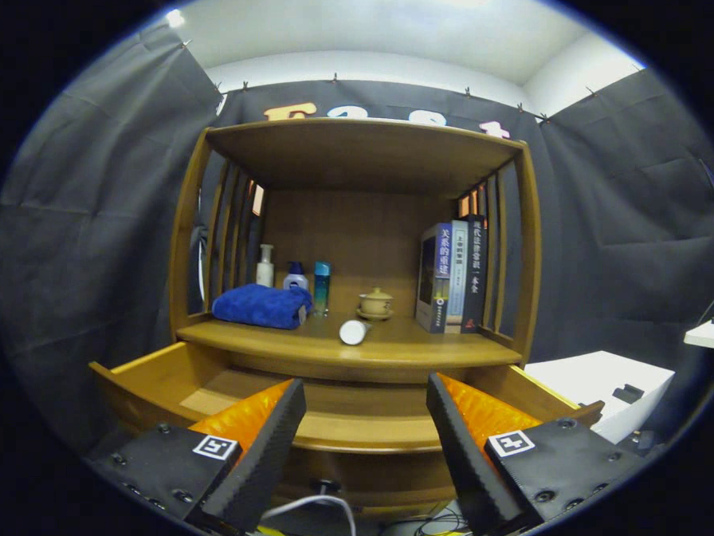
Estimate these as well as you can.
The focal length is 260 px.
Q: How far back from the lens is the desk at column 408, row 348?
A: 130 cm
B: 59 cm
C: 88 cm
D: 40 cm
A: D
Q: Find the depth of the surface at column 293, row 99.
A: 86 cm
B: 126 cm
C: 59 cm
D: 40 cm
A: B
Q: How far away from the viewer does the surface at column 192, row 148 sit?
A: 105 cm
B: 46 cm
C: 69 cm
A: A
